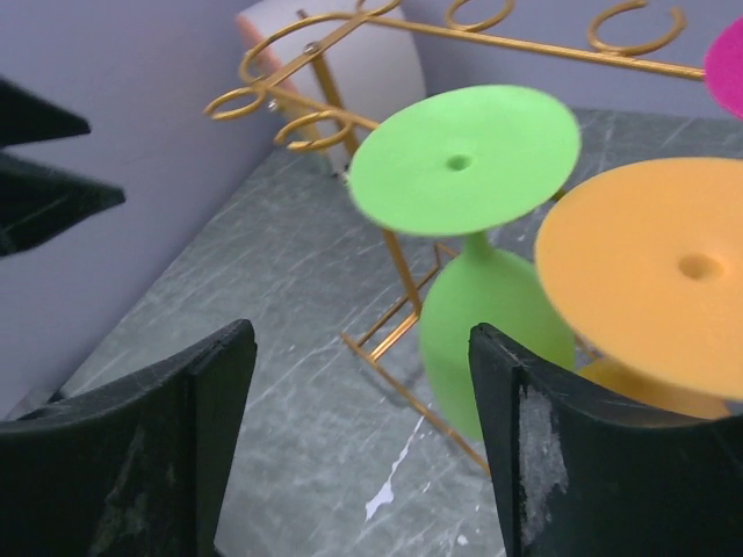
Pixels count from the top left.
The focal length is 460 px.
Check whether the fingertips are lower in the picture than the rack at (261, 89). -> yes
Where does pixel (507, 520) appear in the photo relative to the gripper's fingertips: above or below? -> below
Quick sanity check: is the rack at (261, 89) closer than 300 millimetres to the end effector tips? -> yes
